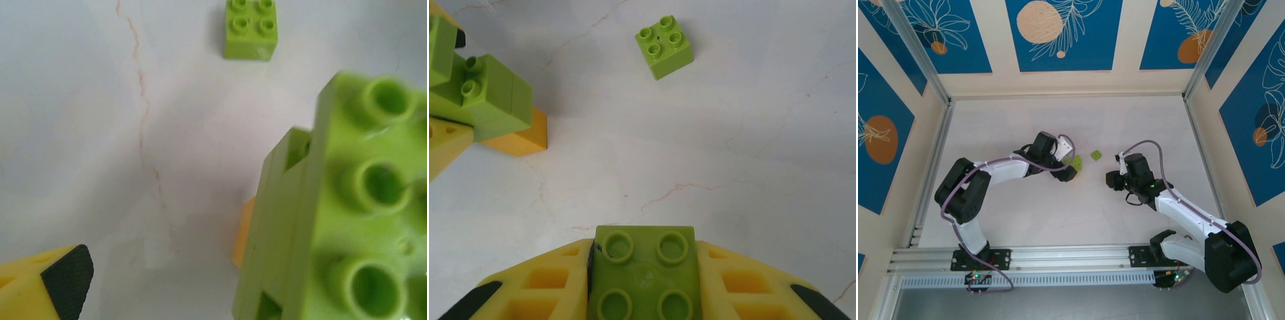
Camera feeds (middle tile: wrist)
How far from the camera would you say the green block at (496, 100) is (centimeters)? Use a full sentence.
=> Measured from the camera, the green block at (496, 100) is 14.6 centimeters away.
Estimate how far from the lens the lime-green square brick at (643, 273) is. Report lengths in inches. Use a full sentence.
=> From where the picture was taken, the lime-green square brick at (643, 273) is about 3.0 inches away.
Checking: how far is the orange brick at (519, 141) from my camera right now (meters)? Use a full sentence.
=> The camera is separated from the orange brick at (519, 141) by 0.196 meters.
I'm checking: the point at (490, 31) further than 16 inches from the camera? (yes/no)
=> No.
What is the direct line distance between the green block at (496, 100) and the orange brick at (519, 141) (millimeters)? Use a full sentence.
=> In the real scene, the green block at (496, 100) and the orange brick at (519, 141) are separated by 55 millimeters, point to point.
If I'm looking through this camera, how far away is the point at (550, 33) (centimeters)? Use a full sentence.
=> The point at (550, 33) appears at a camera distance of 24.6 centimeters.
